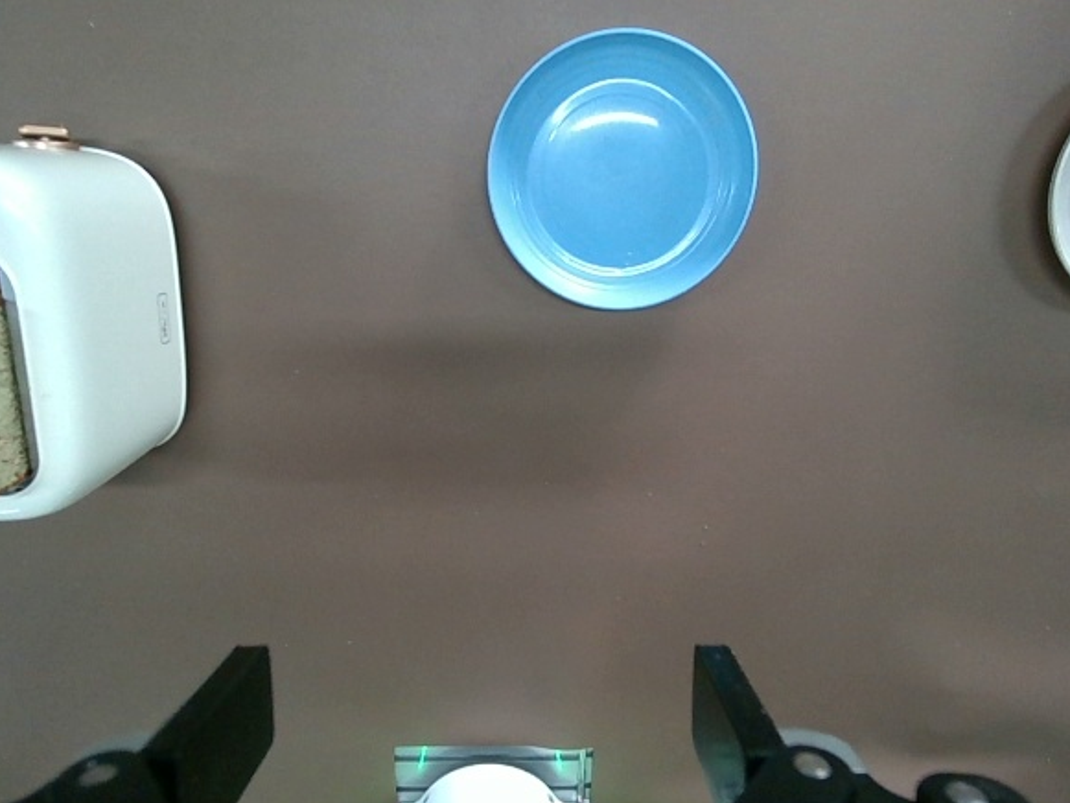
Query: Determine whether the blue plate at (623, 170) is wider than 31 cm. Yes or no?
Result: No
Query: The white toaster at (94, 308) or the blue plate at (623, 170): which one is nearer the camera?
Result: white toaster
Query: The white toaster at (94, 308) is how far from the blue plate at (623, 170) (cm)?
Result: 37.4
